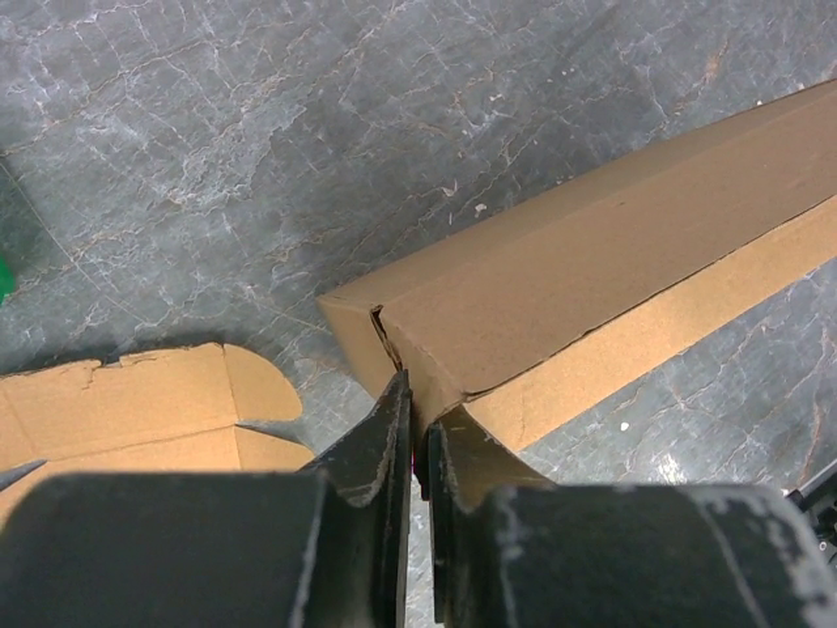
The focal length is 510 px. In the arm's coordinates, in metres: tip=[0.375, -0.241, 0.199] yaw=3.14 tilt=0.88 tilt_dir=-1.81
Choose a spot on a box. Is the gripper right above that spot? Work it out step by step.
Box: pixel (542, 308)
Spot straight below the gripper: (341, 340)
Offset right in the image: about 0.037 m
Offset up in the image: about 0.021 m
Image right, in the arm's axes = (cos(yaw), sin(yaw)) = (cos(3.14), sin(3.14)) = (-1.000, 0.002)
Image up, in the arm's axes = (-sin(yaw), cos(yaw)) = (-0.002, -1.000)
Move = offset right * image right + offset up * image up = 0.037 * (-1.000, 0.002) + 0.021 * (-0.002, -1.000) = (-0.037, -0.021) m
Target = tip + move = (0.375, -0.241) + (-0.037, -0.021) = (0.338, -0.262) m
Length of the move = sqrt((-0.037)^2 + (-0.021)^2) = 0.043 m
Lined up (within 0.02 m)? 0.043 >= 0.02, so no
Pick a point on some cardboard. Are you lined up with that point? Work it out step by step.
Cardboard: pixel (154, 411)
Spot straight below the gripper: (341, 340)
Offset right in the image: about -0.107 m
Offset up in the image: about -0.037 m
Image right, in the arm's axes = (cos(yaw), sin(yaw)) = (cos(3.14), sin(3.14)) = (-1.000, 0.002)
Image up, in the arm's axes = (-sin(yaw), cos(yaw)) = (-0.002, -1.000)
Move = offset right * image right + offset up * image up = -0.107 * (-1.000, 0.002) + (-0.037) * (-0.002, -1.000) = (0.107, 0.037) m
Target = tip + move = (0.375, -0.241) + (0.107, 0.037) = (0.482, -0.204) m
Length of the move = sqrt(0.107^2 + 0.037^2) = 0.113 m
Lined up (within 0.02 m)? 0.113 >= 0.02, so no
